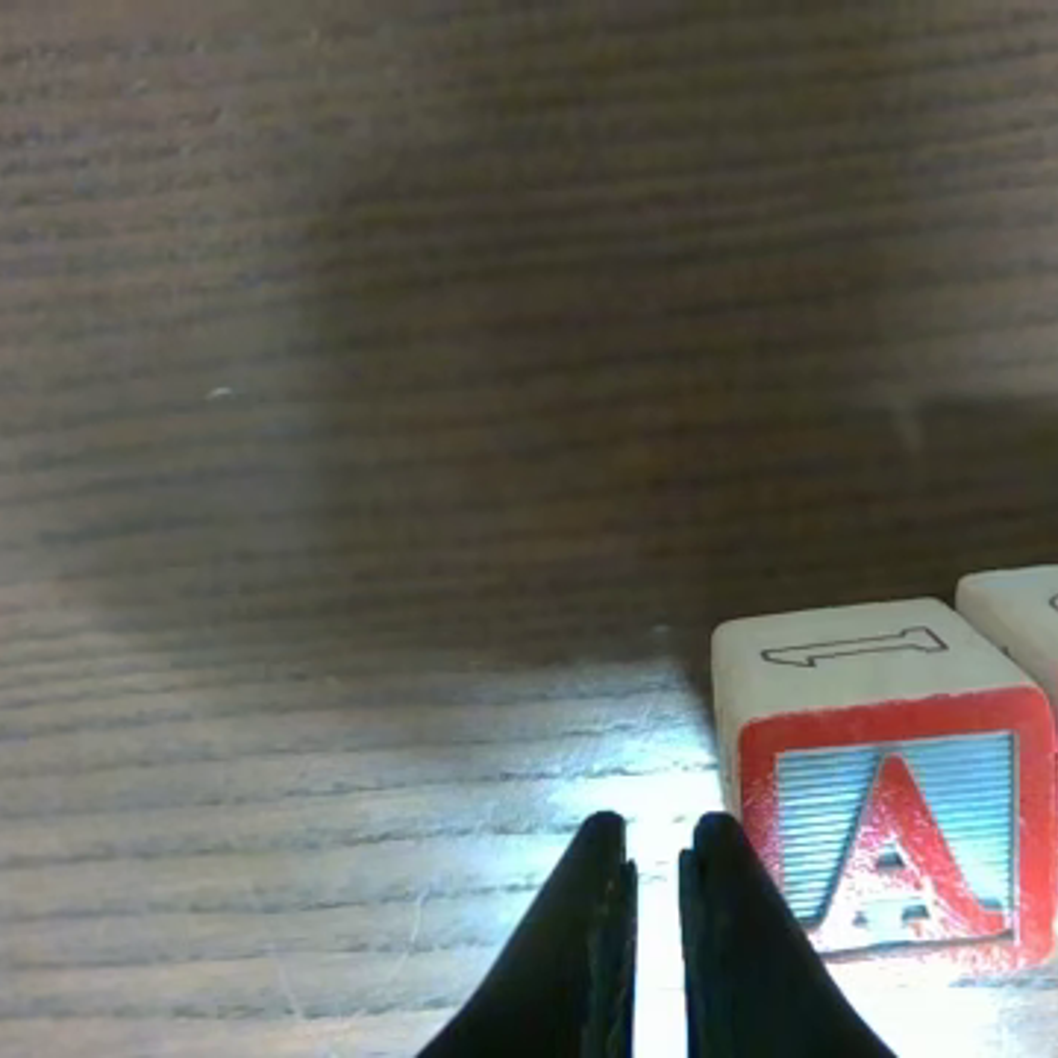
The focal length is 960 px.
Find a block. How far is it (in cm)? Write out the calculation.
Location: (883, 718)
Edges: (730, 787), (1053, 787)
Size in pixels = 1053 − 730 = 323 px
Real size ≈ 3.0 cm
Depth = focal length × real size / size in pixels = 960 × 3.0 / 323 = 8.9 cm
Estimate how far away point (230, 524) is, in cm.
11.3
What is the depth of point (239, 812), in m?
0.121
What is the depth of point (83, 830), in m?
0.121
